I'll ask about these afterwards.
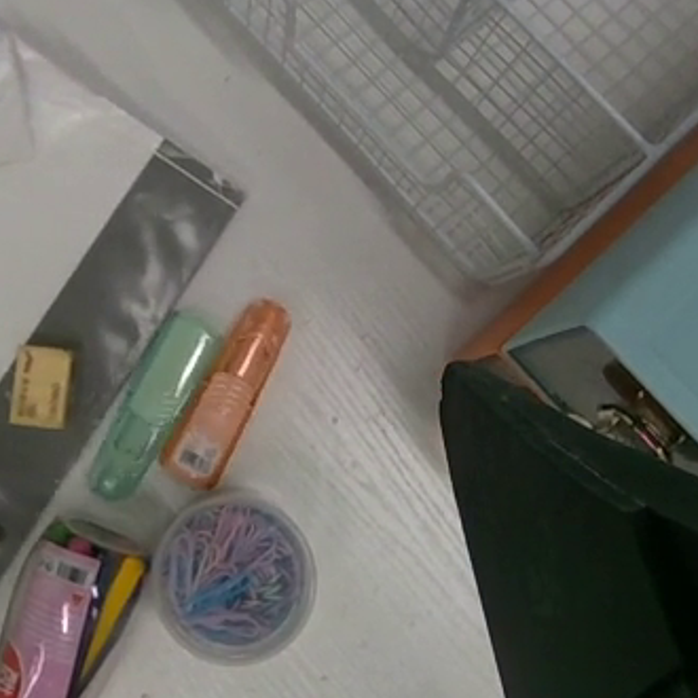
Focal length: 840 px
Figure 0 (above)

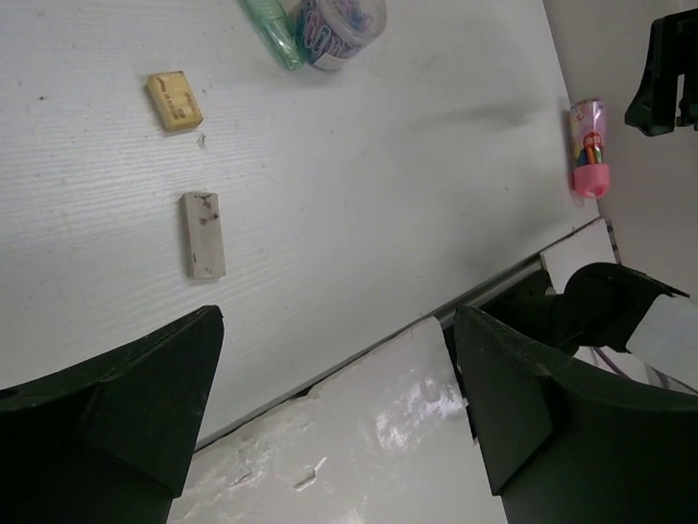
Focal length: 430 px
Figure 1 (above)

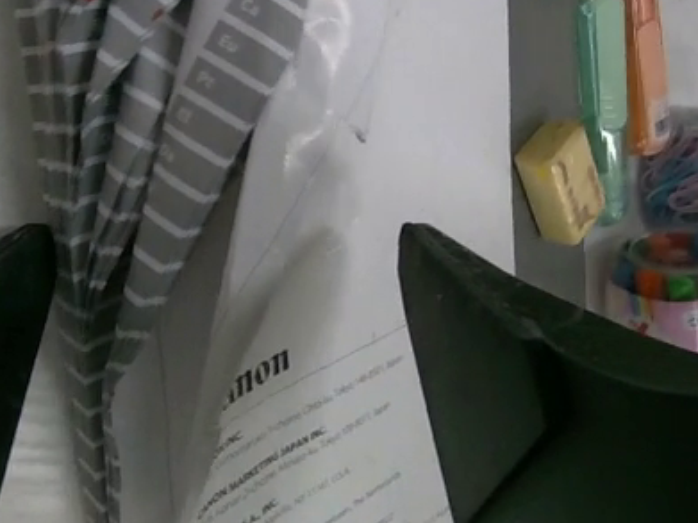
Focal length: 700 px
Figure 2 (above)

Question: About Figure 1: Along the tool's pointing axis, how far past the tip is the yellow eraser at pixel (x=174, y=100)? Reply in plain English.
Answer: About 165 millimeters.

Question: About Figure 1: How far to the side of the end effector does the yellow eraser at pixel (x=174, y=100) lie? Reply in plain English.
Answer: 104 millimeters to the left, roughly.

